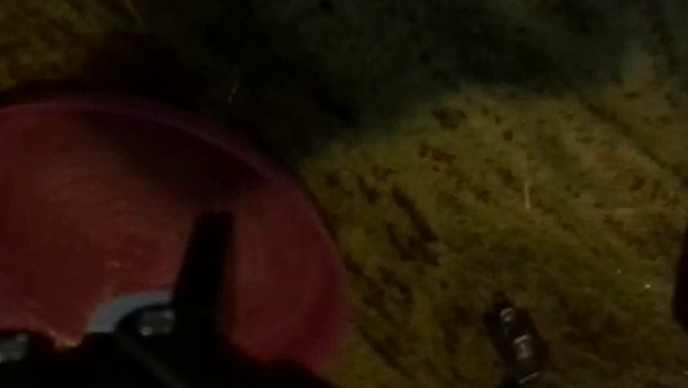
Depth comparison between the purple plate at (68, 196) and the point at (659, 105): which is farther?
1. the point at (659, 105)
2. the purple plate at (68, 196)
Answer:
2
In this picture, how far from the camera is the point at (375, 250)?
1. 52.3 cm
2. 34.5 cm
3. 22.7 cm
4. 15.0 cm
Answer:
2
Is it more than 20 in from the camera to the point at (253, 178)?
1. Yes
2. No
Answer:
2
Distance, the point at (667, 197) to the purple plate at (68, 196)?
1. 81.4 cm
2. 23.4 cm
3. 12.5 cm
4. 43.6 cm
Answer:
2
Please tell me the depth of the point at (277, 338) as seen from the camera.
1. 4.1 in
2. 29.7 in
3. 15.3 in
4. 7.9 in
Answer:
3
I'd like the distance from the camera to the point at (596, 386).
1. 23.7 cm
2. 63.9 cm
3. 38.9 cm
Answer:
3
